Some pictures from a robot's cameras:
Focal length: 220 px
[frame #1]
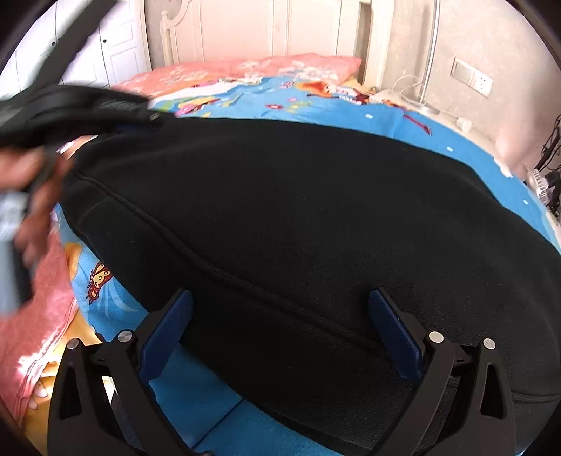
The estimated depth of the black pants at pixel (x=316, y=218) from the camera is 0.139 m.
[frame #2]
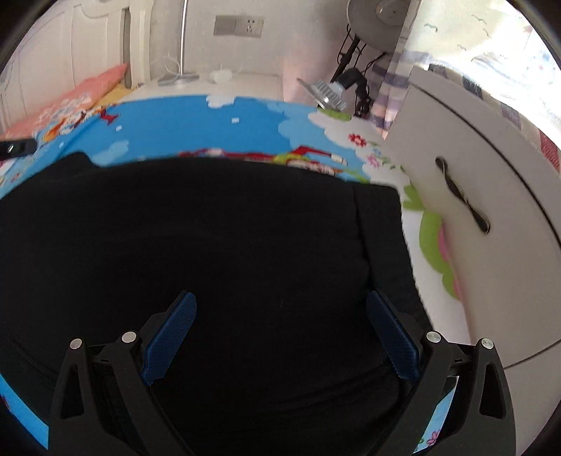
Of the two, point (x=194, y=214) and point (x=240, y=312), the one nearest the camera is point (x=240, y=312).
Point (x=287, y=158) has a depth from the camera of 0.253 m.
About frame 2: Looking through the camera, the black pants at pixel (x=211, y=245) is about 0.120 m away.
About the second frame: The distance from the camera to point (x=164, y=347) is 0.068 m.
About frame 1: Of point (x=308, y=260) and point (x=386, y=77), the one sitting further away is point (x=386, y=77).
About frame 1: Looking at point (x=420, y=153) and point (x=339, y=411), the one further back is point (x=420, y=153).
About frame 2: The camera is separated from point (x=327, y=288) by 0.120 m.
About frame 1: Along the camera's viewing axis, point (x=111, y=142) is 0.215 m out.
